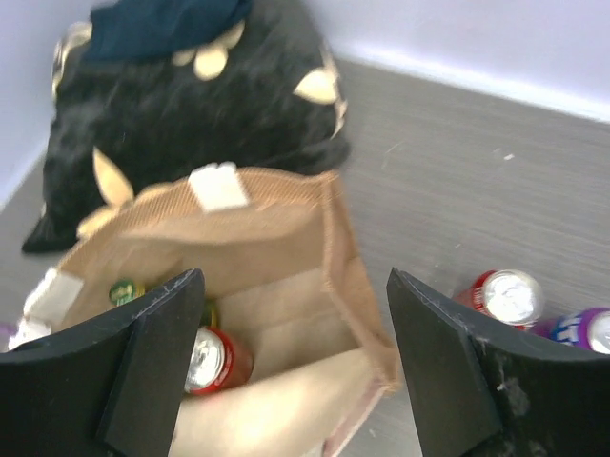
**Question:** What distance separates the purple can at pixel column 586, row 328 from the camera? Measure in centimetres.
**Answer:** About 34.4 centimetres.

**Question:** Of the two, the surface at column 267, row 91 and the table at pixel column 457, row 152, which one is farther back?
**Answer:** The more distant is the table at pixel column 457, row 152.

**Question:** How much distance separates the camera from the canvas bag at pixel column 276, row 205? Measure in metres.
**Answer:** Looks like 0.288 metres.

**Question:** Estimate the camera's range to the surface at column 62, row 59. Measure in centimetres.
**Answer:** 54.8 centimetres, roughly.

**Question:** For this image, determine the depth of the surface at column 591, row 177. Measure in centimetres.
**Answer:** I'd say 51.3 centimetres.

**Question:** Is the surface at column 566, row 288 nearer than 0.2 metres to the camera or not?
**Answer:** no

